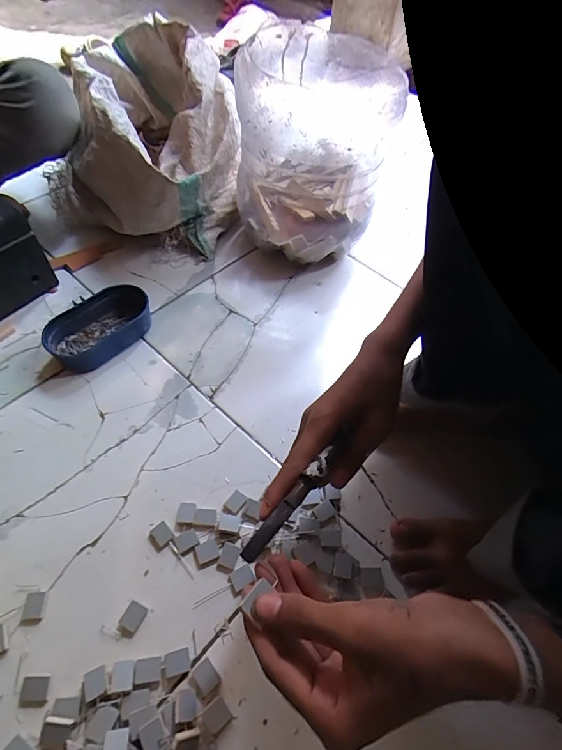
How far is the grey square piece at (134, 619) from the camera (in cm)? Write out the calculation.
Edge pixels: (141, 604), (121, 636)
True span ≈ 3.9 cm
Span in pixels = sqrt((141 - 121)^2 + (636 - 604)^2) = 38 px
Focal length ≈ 390 px
Distance = focal length * true span / span in pixels = 390 * 3.9 / 38 = 40.0 cm
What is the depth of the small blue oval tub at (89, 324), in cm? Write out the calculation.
Edge pixels: (48, 353), (147, 295)
True span ≈ 16.9 cm
Span in pixels = sqrt((147 - 48)^2 + (353 - 295)^2) = 115 px
Distance = focal length * true span / span in pixels = 390 * 16.9 / 115 = 57.3 cm
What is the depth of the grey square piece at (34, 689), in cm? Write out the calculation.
Edge pixels: (34, 675), (34, 707)
True span ≈ 3.0 cm
Span in pixels = 707 - 675 = 32 px
Distance = focal length * true span / span in pixels = 390 * 3.0 / 32 = 36.6 cm
